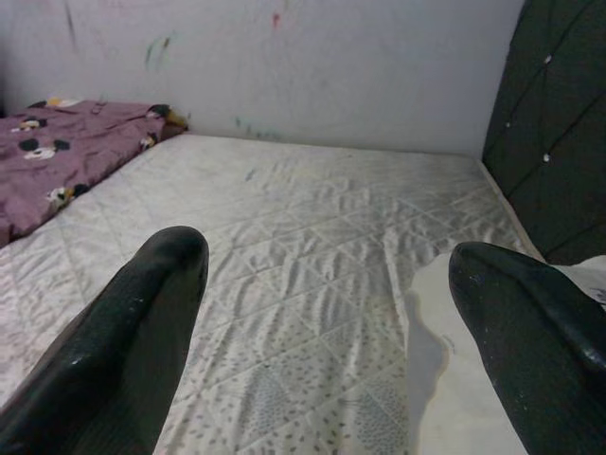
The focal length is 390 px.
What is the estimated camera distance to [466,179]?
43.61 inches

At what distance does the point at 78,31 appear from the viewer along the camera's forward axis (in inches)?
52.30

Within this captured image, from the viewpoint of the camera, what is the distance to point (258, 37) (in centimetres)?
122.8

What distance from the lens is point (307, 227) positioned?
0.888 m

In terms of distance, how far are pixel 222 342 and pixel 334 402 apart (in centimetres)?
19.4

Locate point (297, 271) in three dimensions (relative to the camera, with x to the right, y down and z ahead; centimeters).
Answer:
(-1.4, 8.6, 75.0)

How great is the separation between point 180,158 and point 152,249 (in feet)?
3.950

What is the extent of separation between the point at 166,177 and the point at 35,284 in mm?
474

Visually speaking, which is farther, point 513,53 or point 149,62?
point 149,62

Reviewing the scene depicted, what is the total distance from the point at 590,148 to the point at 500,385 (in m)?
0.777

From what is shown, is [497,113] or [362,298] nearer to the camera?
[362,298]

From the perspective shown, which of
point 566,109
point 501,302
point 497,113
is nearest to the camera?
point 501,302

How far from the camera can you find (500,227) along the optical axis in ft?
2.964

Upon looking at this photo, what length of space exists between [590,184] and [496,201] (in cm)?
33.6

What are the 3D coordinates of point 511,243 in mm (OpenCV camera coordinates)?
(458, 34, 849)

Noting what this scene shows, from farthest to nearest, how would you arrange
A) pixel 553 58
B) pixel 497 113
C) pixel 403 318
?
pixel 497 113 → pixel 553 58 → pixel 403 318

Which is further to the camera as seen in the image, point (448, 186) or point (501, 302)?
point (448, 186)

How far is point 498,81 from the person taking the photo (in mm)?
1144

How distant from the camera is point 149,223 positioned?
2.906 feet

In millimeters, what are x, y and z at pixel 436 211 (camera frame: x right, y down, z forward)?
(329, -39, 958)

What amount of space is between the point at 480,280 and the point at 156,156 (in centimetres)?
126.7

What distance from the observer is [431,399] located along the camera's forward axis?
0.418m

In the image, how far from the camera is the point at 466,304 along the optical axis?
0.095 metres
